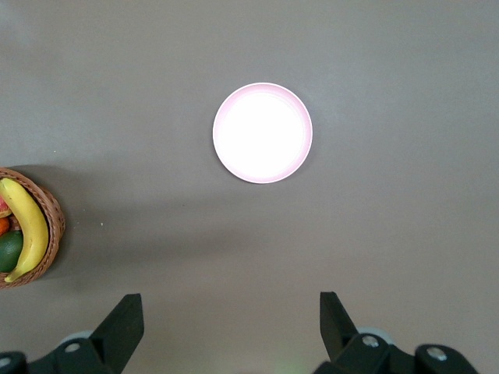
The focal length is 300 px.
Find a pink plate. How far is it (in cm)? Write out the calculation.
Position in the image: (262, 128)
Edge pixels: (227, 168), (298, 97)
Apparent size = √((298 - 227)² + (168 - 97)²) = 100 px
Actual size ≈ 19.7 cm
Depth = focal length × actual size / apparent size = 300 × 19.7 / 100 = 59.1 cm
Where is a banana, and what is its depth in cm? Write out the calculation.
Position in the image: (28, 213)
Edge pixels: (23, 187), (27, 271)
Apparent size = √((27 - 23)² + (271 - 187)²) = 84 px
Actual size ≈ 17.1 cm
Depth = focal length × actual size / apparent size = 300 × 17.1 / 84 = 61.1 cm
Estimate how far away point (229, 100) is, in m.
0.589
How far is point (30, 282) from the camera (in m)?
0.673
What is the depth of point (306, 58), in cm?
59.6
